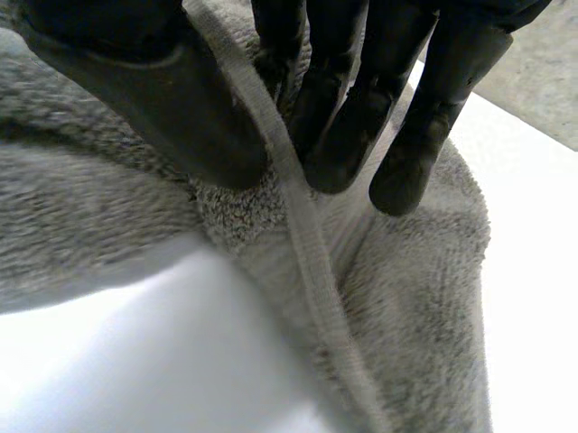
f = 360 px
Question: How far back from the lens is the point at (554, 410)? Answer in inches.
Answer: 10 in

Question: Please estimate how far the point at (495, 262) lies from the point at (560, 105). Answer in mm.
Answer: 347 mm

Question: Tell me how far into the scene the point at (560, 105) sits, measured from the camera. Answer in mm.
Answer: 520 mm

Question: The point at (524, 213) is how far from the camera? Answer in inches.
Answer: 15 in

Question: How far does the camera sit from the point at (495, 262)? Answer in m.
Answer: 0.33 m

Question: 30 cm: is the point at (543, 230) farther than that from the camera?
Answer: yes

